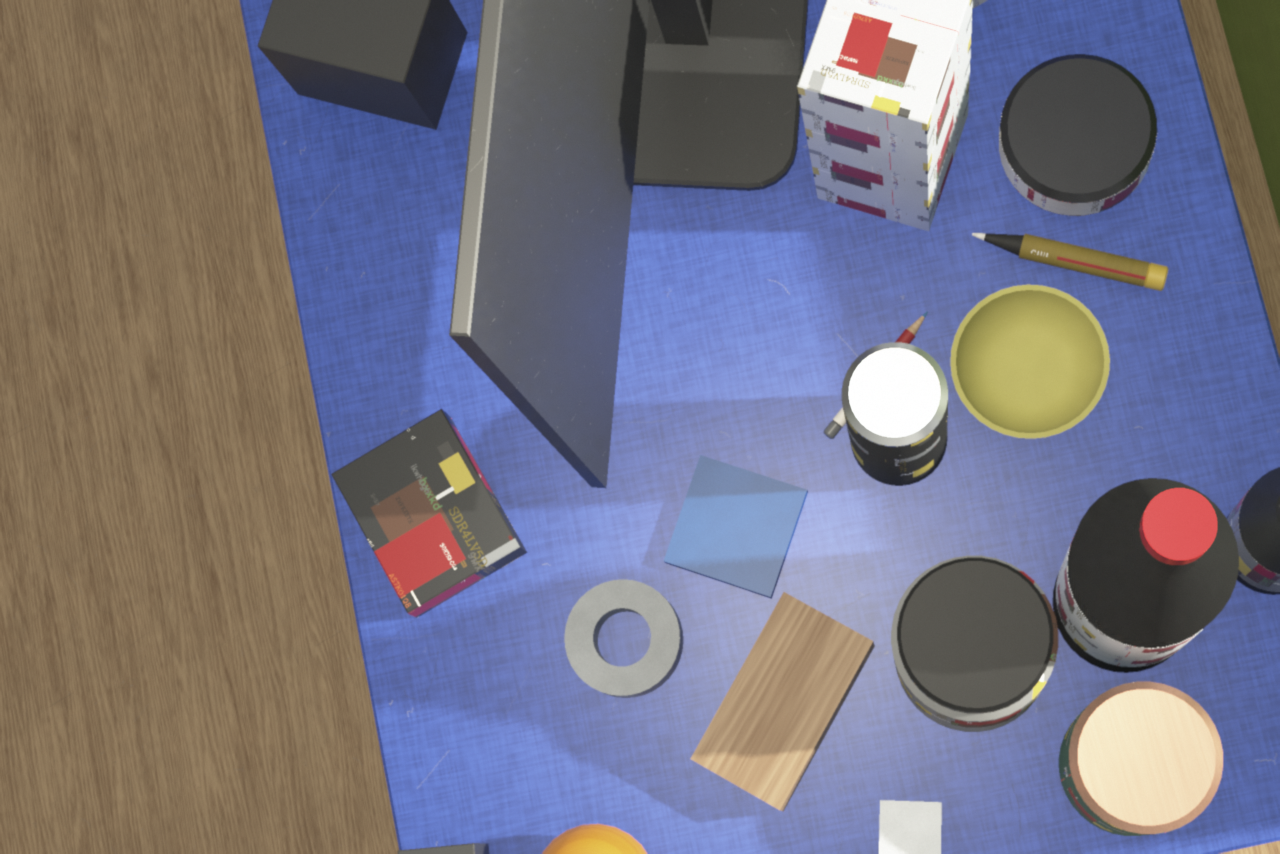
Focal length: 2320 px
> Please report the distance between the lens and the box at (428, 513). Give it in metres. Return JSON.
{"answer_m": 1.29}
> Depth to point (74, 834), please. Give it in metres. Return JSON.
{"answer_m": 2.25}
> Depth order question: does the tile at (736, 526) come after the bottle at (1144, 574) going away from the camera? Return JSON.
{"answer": true}
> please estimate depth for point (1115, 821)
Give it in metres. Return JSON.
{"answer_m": 1.13}
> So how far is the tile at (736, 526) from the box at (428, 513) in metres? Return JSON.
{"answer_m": 0.17}
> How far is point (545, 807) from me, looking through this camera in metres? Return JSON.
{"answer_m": 1.27}
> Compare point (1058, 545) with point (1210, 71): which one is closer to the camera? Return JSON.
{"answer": "point (1058, 545)"}
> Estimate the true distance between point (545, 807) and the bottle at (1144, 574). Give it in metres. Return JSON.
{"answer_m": 0.40}
